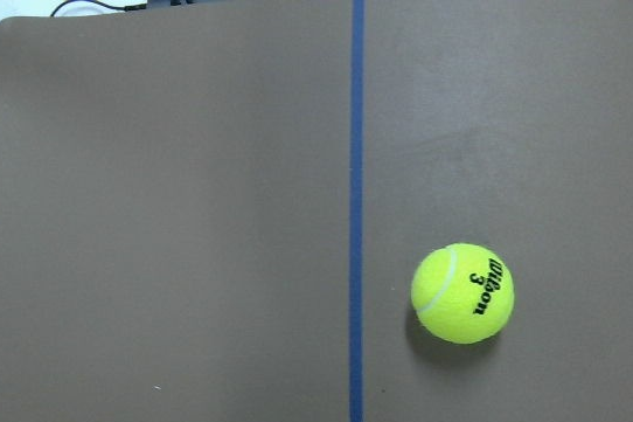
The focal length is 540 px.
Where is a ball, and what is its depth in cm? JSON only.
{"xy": [463, 285], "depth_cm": 34.7}
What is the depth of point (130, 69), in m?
0.496
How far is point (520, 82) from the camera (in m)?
0.429
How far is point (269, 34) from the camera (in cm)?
47.7
